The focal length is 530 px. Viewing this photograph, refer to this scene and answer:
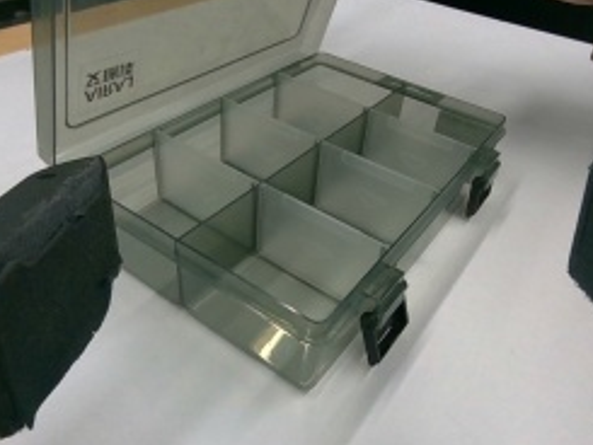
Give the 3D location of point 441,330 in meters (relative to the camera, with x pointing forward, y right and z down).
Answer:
(0.226, 0.062, 0.046)

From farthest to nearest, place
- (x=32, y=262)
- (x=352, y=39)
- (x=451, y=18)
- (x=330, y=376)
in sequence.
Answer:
(x=451, y=18), (x=352, y=39), (x=330, y=376), (x=32, y=262)

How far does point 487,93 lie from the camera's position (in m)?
0.427

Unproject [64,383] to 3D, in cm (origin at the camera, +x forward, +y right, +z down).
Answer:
(19.2, -8.3, 5.8)

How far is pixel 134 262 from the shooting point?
22.6 centimetres

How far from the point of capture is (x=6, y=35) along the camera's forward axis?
0.469 meters

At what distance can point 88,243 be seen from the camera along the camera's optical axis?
8.6 cm

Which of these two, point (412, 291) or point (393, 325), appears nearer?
point (393, 325)

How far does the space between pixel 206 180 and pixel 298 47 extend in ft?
0.441

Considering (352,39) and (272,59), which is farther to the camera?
(352,39)

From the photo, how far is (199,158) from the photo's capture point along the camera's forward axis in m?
0.241

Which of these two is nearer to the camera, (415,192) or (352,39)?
(415,192)

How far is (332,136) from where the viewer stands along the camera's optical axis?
0.268 meters

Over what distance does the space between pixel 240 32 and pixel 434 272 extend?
156 millimetres

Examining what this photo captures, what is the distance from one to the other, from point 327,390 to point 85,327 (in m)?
0.129

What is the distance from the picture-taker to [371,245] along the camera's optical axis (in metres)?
0.205

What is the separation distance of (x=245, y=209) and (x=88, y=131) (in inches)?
2.87

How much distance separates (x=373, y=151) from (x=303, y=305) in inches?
4.39

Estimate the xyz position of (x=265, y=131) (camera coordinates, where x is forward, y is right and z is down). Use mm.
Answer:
(275, -16, -48)

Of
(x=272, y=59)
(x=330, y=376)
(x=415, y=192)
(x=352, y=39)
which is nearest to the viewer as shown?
(x=330, y=376)

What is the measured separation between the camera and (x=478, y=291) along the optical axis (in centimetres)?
24.6

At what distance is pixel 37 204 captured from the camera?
7.7cm

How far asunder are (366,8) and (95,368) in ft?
1.657
